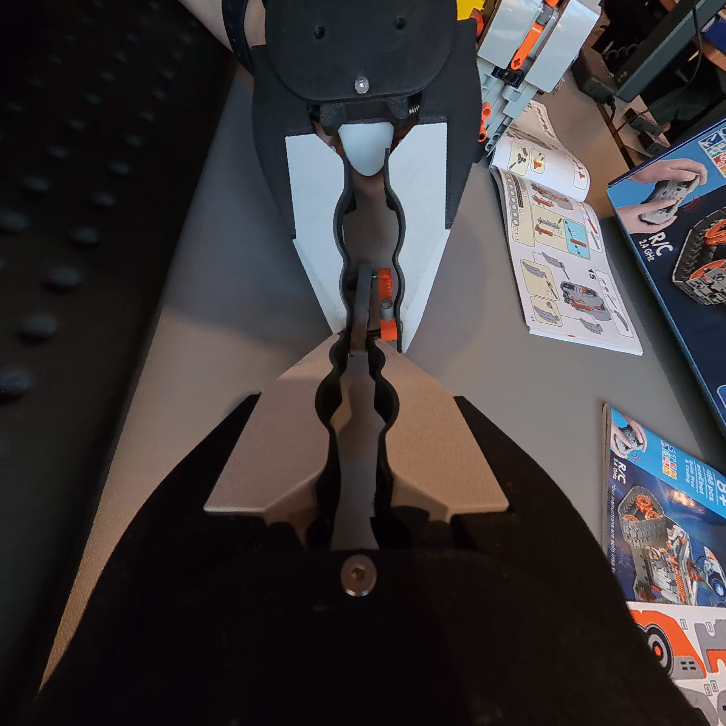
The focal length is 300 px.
the spot at (124, 229) depth value ... 137 mm
the spot at (527, 342) range from camera ... 223 mm
farther object (the spot at (599, 510) | the spot at (353, 681)) ... the spot at (599, 510)
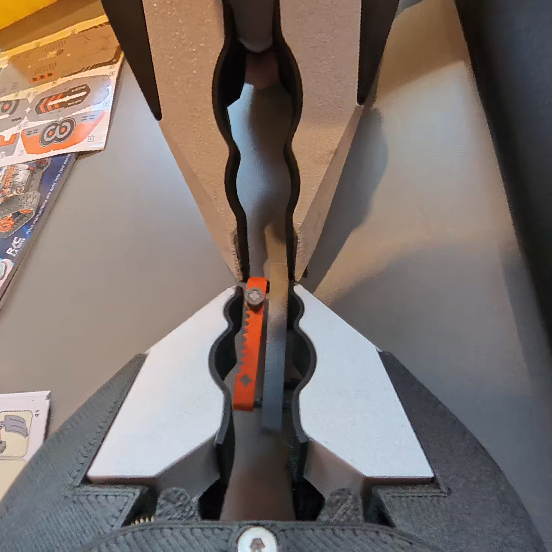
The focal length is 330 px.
the spot at (303, 506) depth value ... 120 mm
the spot at (319, 133) range from camera ... 119 mm
farther object (the spot at (369, 379) | the spot at (234, 194)) ... the spot at (234, 194)
